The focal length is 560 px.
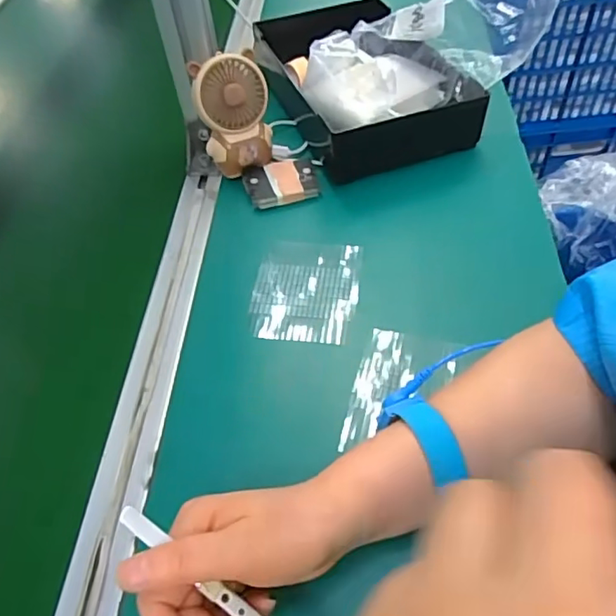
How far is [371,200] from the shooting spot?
53.1 centimetres

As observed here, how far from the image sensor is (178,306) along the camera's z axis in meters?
0.457

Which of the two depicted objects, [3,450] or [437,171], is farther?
[3,450]

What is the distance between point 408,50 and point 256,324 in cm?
36.6

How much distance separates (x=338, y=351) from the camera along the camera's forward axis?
424 mm

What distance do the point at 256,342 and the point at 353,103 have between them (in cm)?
26.1

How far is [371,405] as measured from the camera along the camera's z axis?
0.394 meters

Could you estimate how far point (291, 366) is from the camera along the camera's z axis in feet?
1.379

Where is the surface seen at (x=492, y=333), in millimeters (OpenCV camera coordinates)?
(140, 19, 431)

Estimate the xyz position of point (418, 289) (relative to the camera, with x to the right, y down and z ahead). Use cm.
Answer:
(9.0, -1.5, 46.3)

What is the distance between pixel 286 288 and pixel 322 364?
7.9 centimetres

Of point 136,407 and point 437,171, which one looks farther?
point 437,171

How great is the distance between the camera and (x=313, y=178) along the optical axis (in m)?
0.538

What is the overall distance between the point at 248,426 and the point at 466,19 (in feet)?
1.465

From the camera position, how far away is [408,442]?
12.47 inches

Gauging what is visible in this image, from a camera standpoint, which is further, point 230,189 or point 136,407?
point 230,189

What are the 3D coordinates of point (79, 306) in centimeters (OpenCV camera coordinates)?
(-31.0, -0.2, 75.0)

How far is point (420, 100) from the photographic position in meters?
0.565

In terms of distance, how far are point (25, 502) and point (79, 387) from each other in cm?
15.4

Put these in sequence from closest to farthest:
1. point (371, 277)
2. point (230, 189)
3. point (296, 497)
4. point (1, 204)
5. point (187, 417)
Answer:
1. point (296, 497)
2. point (187, 417)
3. point (371, 277)
4. point (230, 189)
5. point (1, 204)

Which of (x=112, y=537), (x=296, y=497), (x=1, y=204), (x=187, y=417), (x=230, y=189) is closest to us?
(x=296, y=497)

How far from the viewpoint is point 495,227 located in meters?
0.507

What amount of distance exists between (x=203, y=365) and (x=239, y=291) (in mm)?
75
